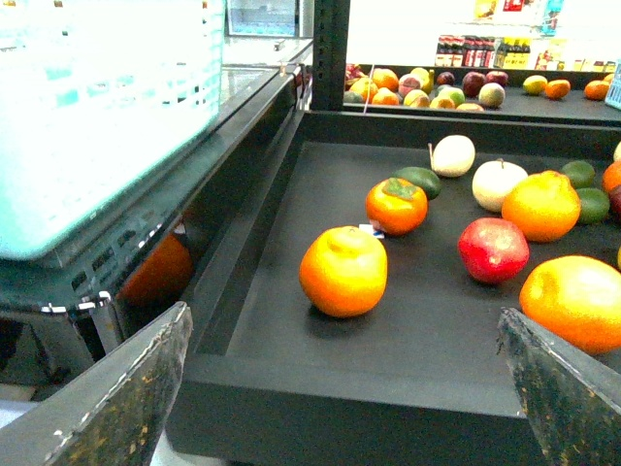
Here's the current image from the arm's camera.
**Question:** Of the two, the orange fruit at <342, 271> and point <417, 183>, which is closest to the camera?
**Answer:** the orange fruit at <342, 271>

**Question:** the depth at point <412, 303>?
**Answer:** 44 centimeters

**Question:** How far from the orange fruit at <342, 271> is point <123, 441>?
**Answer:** 32 centimeters

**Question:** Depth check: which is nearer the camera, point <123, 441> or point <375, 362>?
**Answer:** point <123, 441>

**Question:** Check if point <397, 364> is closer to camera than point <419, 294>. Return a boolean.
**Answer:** true

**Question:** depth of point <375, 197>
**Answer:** 57 centimeters

